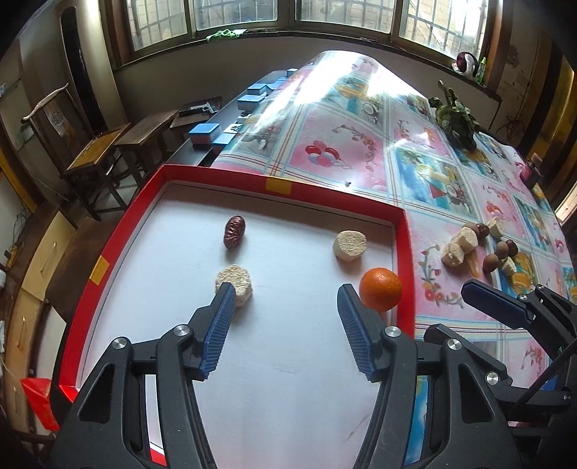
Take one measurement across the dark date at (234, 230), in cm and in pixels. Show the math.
True size: about 3.0 cm
Opposite edges: (231, 249), (237, 215)
Size in pixels = sqrt((237 - 231)^2 + (249 - 215)^2) = 35 px
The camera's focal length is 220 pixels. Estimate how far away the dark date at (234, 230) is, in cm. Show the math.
Depth = focal length * true size / size in pixels = 220 * 3.0 / 35 = 18.9 cm
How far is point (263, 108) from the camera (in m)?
0.296
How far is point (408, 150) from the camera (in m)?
0.304
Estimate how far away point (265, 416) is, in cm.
11.6
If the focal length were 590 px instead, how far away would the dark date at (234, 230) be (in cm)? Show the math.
Depth = focal length * true size / size in pixels = 590 * 3.0 / 35 = 50.6 cm
